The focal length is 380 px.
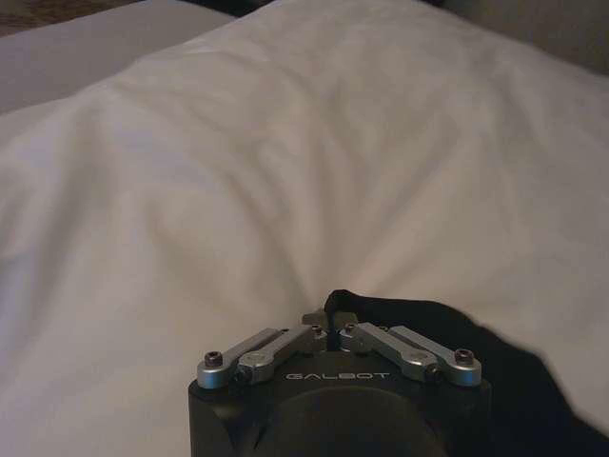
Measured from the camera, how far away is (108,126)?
0.247 meters

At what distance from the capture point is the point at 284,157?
10.61 inches

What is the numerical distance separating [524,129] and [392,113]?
164mm

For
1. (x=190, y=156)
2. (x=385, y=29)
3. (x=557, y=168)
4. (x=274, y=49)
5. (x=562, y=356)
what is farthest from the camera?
(x=385, y=29)

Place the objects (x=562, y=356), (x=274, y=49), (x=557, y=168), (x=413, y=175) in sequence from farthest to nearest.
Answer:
(x=274, y=49), (x=557, y=168), (x=413, y=175), (x=562, y=356)

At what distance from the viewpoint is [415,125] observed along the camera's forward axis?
0.356 meters

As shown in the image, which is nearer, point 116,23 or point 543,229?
point 543,229

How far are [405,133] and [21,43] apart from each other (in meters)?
0.734

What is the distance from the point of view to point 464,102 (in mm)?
429

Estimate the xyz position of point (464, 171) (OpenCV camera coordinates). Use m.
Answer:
(0.133, -0.051, 0.312)

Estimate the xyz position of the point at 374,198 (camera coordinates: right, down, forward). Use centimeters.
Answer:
(4.7, -2.4, 26.1)

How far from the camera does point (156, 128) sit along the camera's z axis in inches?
10.12

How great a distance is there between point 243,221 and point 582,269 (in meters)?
0.236

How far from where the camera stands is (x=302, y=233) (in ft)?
0.730

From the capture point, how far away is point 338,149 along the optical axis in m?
0.295

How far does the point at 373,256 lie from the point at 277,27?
0.422m

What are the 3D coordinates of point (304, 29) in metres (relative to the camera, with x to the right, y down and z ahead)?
(-0.003, -0.284, 0.521)

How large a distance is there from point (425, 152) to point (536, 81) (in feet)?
1.167

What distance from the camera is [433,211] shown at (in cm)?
26.5

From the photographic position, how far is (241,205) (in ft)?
0.743

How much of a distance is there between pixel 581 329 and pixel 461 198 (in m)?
0.114

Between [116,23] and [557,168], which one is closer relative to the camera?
[557,168]

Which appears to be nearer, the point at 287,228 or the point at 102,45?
the point at 287,228
